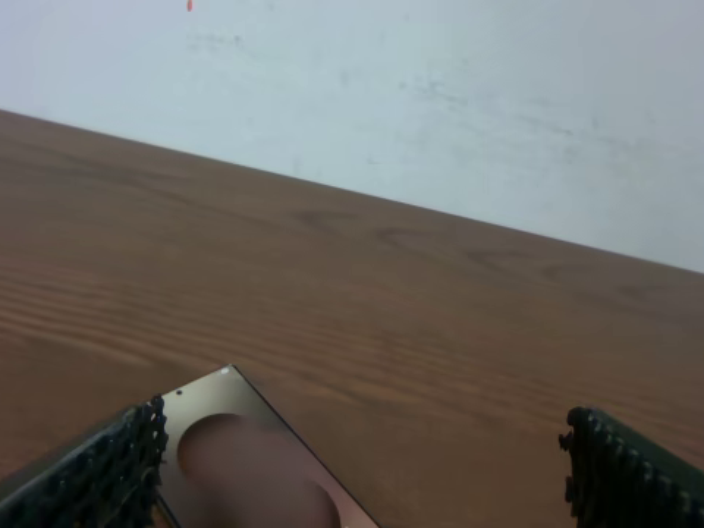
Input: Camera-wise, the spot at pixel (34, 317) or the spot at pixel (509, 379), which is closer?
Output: the spot at pixel (34, 317)
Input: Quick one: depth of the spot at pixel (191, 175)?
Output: ~54.2 cm
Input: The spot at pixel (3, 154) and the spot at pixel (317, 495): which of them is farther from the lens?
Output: the spot at pixel (3, 154)
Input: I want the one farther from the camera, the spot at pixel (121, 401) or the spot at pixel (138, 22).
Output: the spot at pixel (138, 22)
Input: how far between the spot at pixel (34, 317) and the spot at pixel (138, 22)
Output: ~36.3 cm
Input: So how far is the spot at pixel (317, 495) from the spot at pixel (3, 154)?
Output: ~46.4 cm
